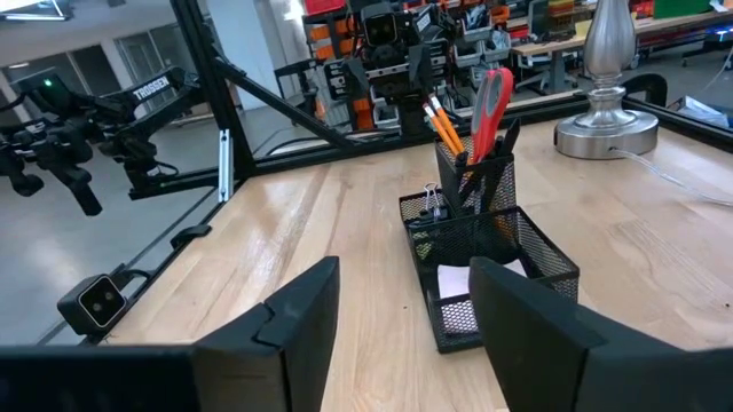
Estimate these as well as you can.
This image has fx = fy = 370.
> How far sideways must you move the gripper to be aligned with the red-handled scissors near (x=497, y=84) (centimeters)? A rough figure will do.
About 11 centimeters right.
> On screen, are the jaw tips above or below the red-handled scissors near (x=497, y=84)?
In the image, the jaw tips are below the red-handled scissors near (x=497, y=84).
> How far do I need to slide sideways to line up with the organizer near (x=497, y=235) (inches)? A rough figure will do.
4 inches right, more or less.
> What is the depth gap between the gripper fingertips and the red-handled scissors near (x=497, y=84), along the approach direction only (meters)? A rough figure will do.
0.28 meters.
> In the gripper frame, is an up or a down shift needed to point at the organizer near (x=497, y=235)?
You'd move down.
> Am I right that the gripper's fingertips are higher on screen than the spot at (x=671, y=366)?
Yes.
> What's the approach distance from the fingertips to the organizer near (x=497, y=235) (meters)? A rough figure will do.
0.22 meters in the pointing direction.
